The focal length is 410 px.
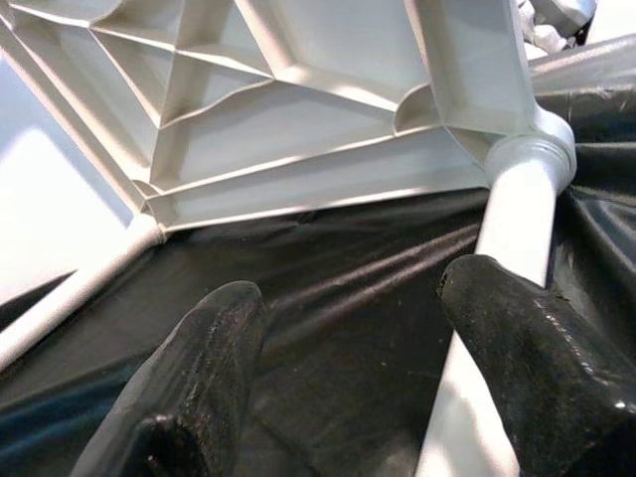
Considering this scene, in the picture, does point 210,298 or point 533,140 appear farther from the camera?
point 533,140

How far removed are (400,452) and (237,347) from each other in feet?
0.480

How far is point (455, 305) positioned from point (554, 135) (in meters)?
0.184

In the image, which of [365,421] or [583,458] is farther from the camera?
[365,421]

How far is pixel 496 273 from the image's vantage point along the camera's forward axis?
0.085 metres

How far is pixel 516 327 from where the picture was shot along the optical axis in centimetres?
7.1

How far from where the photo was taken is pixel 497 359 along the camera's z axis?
0.256 feet

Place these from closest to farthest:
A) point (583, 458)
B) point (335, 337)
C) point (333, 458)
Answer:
point (583, 458) < point (333, 458) < point (335, 337)

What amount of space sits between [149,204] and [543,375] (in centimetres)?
46.4

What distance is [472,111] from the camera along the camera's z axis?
0.777 ft

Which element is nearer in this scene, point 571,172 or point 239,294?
point 239,294

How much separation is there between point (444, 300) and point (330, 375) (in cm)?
15.7

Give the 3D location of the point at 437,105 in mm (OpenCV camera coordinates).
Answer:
(68, -78, 238)

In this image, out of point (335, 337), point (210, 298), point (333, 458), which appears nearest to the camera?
point (210, 298)

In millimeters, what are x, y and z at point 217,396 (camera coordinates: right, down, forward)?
(-18, 27, 68)

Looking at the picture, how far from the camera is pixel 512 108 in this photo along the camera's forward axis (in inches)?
9.10

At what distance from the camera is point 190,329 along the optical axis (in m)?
0.073

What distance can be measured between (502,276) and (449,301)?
0.020 metres

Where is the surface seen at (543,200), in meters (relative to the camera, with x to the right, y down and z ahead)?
(0.115, -0.020, 0.209)

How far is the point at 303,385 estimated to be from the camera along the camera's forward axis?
0.246 meters

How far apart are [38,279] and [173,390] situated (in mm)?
536

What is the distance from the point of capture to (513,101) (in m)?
0.229

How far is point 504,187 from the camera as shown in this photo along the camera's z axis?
8.65 inches
